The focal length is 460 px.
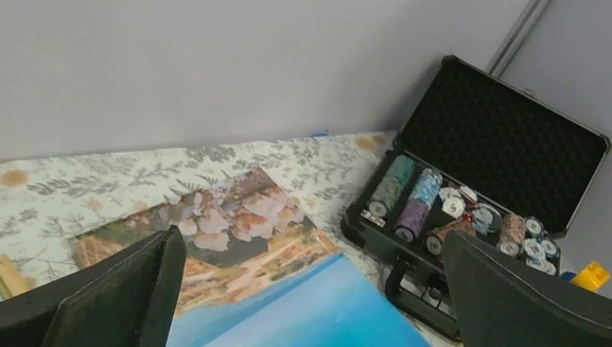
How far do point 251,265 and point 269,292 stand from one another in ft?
0.146

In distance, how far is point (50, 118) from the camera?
594 mm

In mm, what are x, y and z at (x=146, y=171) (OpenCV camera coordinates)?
(-230, -3, 666)

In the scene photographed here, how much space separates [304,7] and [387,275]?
1.312ft

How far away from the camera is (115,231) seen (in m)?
0.571

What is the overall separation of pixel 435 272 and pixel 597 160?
396mm

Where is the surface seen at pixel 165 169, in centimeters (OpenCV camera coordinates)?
(-20.7, -0.6, 68.0)

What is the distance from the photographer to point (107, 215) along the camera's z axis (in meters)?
0.591

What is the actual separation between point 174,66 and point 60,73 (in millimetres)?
137

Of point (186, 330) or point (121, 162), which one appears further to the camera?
point (121, 162)

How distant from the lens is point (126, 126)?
657mm

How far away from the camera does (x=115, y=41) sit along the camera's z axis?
0.559 m

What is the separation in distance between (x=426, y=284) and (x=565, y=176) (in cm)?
34.9

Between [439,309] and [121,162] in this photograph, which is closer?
[439,309]

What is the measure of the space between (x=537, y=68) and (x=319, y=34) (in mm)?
480

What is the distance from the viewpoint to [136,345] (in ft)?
0.362

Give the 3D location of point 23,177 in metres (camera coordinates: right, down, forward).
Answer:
(-0.364, 0.006, 0.595)

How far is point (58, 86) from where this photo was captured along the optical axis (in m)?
0.568

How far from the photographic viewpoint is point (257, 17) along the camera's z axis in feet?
2.040

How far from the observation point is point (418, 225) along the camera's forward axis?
0.661m

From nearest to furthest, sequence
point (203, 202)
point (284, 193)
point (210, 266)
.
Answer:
point (210, 266) < point (203, 202) < point (284, 193)

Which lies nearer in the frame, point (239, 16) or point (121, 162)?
point (239, 16)

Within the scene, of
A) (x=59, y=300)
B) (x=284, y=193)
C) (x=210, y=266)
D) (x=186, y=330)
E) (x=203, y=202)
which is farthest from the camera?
(x=284, y=193)
